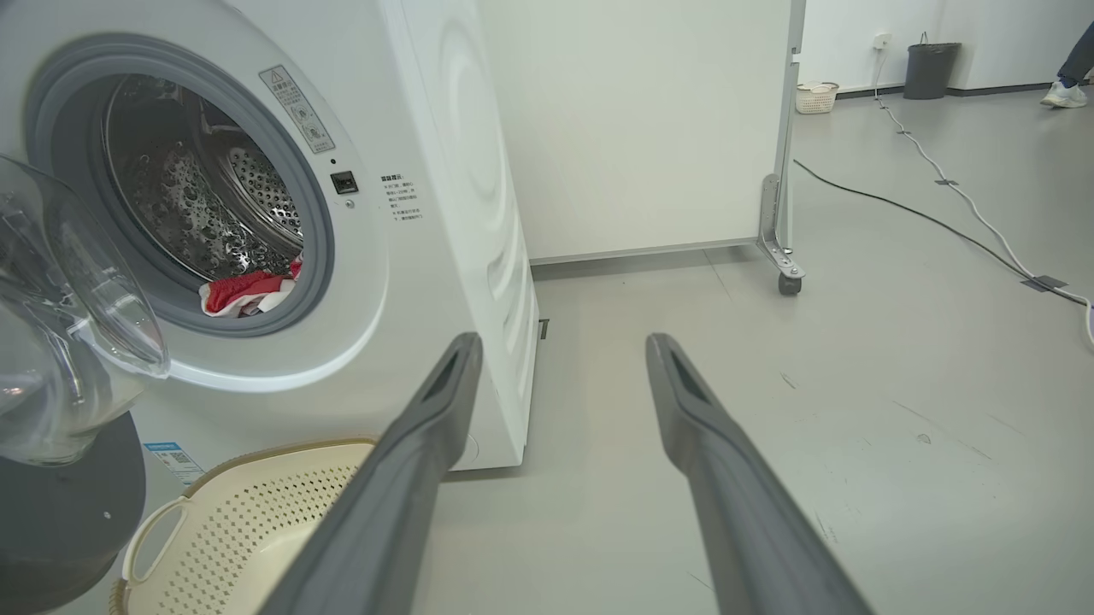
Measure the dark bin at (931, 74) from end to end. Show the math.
Actual size ≈ 27.7 cm
Edges: (929, 98), (934, 43)
Size in pixels = √((934 - 929)² + (98 - 43)²) = 55 px
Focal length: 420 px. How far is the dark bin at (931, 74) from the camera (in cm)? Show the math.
Depth = focal length × actual size / size in pixels = 420 × 27.7 / 55 = 211.5 cm
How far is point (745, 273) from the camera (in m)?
1.111
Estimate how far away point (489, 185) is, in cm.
65.1
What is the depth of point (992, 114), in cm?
197.4
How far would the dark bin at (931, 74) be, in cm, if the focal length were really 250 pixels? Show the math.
Depth = focal length × actual size / size in pixels = 250 × 27.7 / 55 = 125.9 cm
